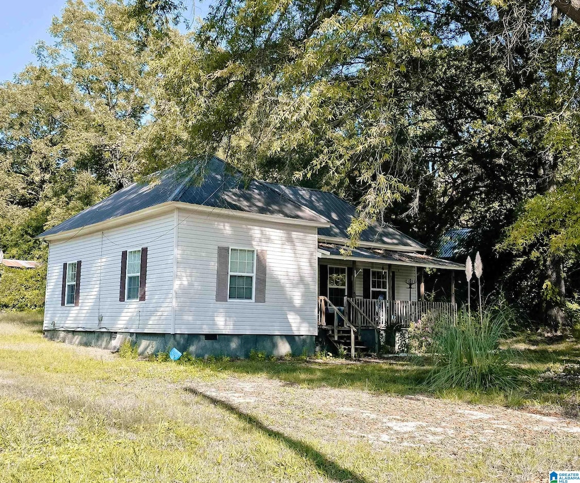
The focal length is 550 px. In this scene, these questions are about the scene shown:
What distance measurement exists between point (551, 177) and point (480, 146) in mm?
3406

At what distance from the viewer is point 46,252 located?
1246 inches

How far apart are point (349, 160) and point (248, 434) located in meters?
6.37

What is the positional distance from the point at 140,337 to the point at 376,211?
25.3ft

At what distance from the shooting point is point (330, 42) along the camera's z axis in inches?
328

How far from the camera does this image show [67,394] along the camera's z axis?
719cm

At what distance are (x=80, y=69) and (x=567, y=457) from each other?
31.7 m

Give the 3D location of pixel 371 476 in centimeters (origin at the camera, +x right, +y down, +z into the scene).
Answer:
(64, 185, 428)

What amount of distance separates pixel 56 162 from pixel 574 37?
3088 centimetres

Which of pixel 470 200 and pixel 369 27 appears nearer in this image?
pixel 369 27

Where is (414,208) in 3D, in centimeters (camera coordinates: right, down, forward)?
(281, -75, 1233)

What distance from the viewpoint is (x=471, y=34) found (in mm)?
16609

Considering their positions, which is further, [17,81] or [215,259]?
[17,81]

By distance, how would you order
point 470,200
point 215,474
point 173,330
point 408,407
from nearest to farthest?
point 215,474 → point 408,407 → point 173,330 → point 470,200

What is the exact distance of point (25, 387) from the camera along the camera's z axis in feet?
25.2

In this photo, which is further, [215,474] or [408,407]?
[408,407]

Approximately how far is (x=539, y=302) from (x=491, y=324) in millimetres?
14502

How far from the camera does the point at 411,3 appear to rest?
33.1ft

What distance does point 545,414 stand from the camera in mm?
7184

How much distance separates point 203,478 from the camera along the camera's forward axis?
4.11 meters

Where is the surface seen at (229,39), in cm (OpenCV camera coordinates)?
(-110, -369, 998)

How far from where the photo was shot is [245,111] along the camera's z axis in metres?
10.2

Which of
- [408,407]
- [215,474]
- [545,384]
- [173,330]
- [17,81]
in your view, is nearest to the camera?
[215,474]
